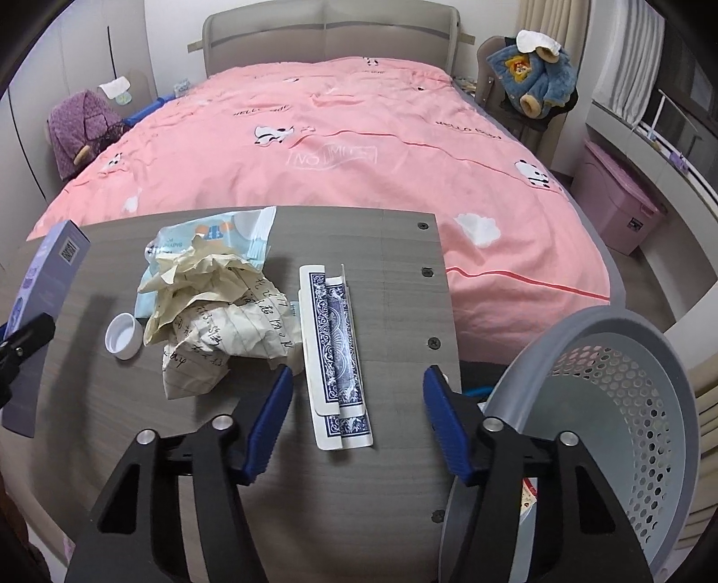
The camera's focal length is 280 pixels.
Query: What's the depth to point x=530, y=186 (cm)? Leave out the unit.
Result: 43
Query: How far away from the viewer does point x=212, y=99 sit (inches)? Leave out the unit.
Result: 31
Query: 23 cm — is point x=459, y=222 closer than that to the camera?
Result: No
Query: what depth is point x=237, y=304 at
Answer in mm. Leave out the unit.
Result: 116
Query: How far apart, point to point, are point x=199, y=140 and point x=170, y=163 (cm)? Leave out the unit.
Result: 11
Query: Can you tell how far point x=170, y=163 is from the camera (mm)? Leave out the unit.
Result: 396
